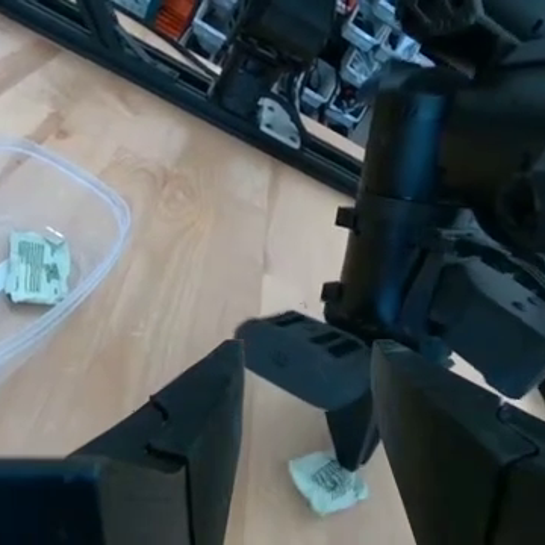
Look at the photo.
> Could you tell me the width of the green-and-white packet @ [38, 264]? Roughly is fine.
30 mm
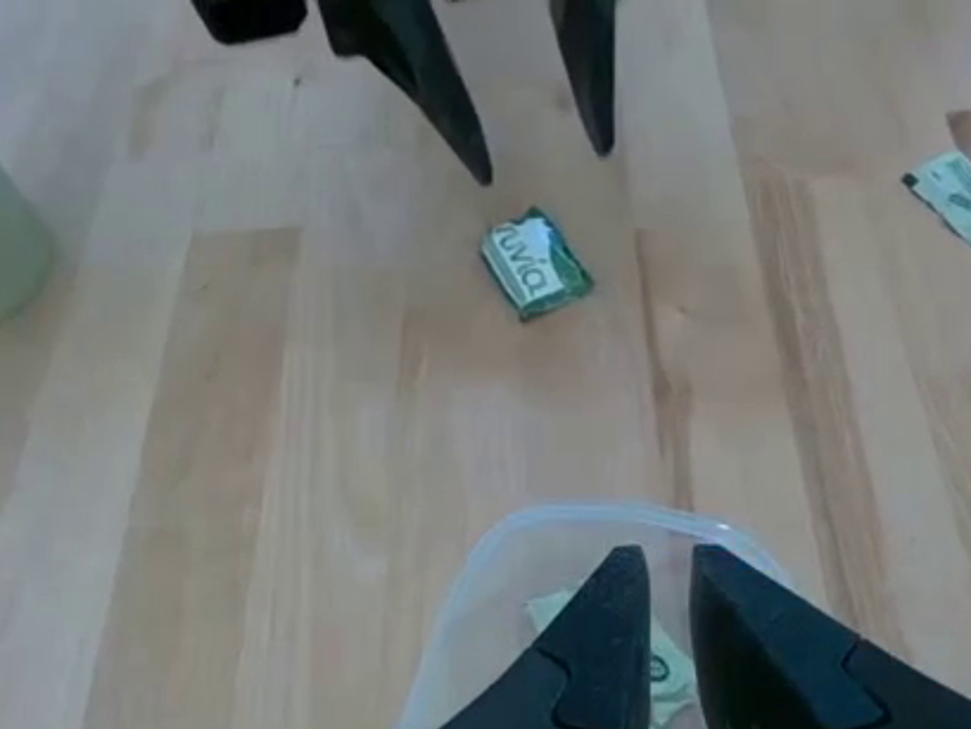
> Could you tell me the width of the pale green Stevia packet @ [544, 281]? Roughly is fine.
31 mm
